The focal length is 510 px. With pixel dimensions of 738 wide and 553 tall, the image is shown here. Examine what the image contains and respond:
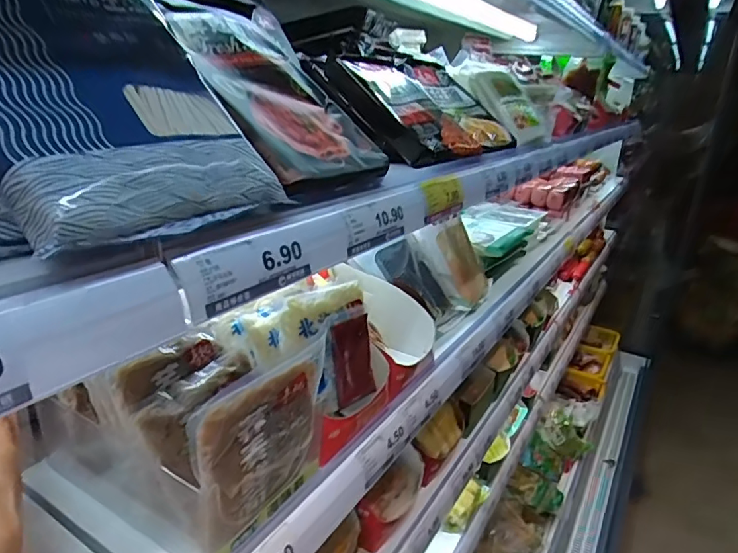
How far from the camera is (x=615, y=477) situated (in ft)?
6.147

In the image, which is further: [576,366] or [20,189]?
[576,366]

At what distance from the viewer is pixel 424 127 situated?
1.871 feet

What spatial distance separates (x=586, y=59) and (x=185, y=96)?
1.242 metres

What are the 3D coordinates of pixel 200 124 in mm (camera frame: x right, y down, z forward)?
(-96, -87, 294)

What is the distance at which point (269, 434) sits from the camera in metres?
0.371

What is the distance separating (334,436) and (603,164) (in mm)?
1974

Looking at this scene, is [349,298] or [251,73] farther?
[349,298]

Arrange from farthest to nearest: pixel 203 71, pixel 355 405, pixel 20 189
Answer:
pixel 355 405 → pixel 203 71 → pixel 20 189

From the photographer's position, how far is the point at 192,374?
40.8cm

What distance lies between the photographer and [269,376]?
35.4 centimetres

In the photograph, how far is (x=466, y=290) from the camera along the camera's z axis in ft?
2.631

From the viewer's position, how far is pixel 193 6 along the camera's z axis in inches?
15.59

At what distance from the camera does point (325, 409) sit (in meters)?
0.488

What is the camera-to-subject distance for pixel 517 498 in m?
1.427

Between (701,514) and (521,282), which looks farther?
(701,514)

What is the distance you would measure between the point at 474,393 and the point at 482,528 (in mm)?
309

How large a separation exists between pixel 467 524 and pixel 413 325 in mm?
589

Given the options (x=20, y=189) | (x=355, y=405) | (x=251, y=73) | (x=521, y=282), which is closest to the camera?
(x=20, y=189)

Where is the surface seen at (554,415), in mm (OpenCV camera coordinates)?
(626, 467, 1729)

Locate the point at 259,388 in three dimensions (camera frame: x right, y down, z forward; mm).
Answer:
(-74, 76, 346)

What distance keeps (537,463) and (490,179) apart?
1.195m

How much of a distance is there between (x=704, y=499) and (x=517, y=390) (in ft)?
4.833
